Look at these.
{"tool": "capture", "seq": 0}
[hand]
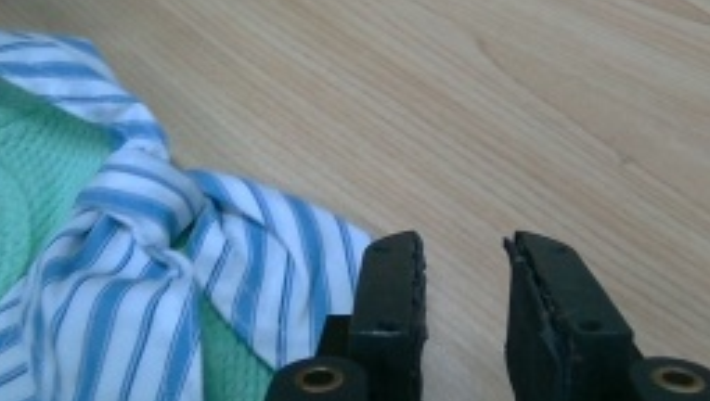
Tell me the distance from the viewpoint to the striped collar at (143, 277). Around 4.4in.
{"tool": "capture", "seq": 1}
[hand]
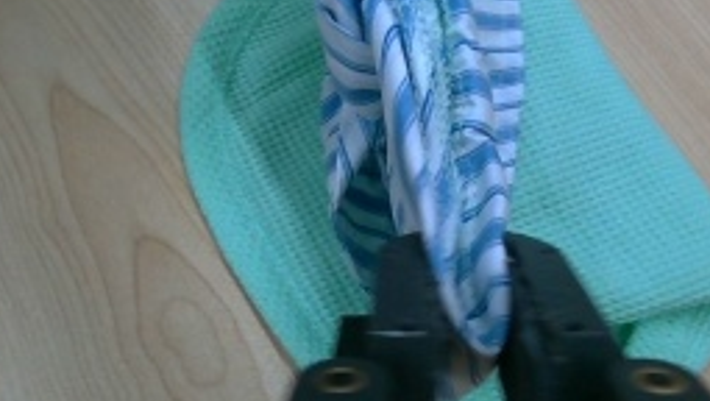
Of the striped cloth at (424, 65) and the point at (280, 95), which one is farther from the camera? The point at (280, 95).
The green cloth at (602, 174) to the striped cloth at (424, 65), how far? Around 3.6in.
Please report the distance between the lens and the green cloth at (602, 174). Around 6.3in.
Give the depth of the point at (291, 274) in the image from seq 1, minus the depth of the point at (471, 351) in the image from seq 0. 1.1in.
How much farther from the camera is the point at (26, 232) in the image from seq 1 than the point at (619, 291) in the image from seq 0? 1.2in.
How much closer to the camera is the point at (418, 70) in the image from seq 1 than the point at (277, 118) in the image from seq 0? 3.3in.
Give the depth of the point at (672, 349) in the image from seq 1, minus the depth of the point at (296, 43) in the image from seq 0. -1.7in.
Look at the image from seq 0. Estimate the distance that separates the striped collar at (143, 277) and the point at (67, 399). Around 0.9in.
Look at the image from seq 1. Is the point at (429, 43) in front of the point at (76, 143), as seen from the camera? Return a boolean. True
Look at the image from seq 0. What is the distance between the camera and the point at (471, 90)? Around 6.8in.
